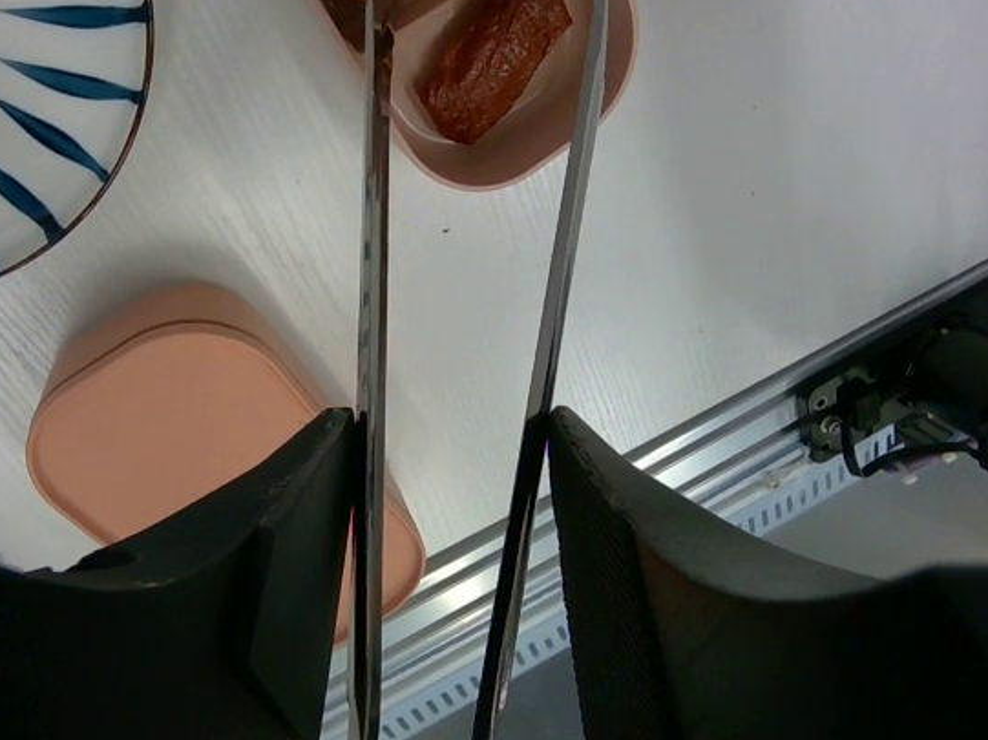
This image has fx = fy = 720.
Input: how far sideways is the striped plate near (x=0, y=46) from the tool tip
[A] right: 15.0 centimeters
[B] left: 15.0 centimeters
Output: [B]
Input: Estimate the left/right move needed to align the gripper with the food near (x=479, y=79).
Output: right: 1.2 centimeters
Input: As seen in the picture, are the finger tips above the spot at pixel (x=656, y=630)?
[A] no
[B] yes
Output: [B]
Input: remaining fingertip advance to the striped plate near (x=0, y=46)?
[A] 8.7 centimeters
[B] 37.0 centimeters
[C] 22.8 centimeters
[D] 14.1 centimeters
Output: [D]
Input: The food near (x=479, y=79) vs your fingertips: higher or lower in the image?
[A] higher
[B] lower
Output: [A]
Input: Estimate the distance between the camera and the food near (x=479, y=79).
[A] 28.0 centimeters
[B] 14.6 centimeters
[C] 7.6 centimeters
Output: [A]
